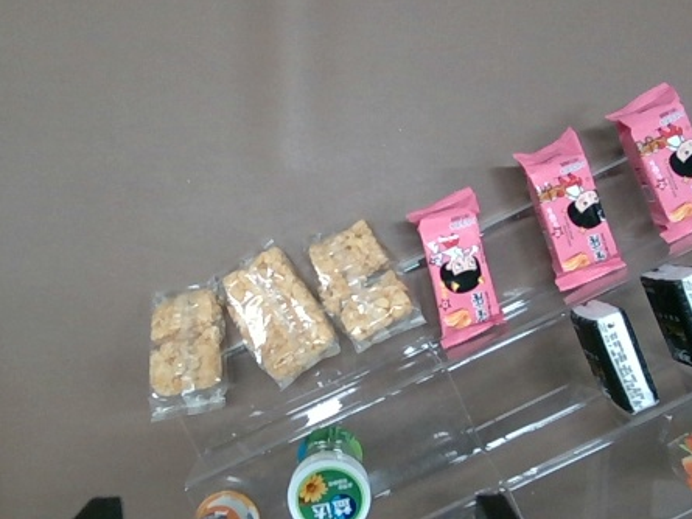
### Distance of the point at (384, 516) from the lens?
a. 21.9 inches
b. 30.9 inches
a

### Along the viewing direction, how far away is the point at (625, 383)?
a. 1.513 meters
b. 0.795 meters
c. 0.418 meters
c

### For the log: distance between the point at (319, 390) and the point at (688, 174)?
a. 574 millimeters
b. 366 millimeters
b

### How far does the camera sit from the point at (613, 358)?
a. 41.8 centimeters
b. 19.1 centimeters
a

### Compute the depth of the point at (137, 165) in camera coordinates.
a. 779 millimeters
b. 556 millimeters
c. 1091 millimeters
b

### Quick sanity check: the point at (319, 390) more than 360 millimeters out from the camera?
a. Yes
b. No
a

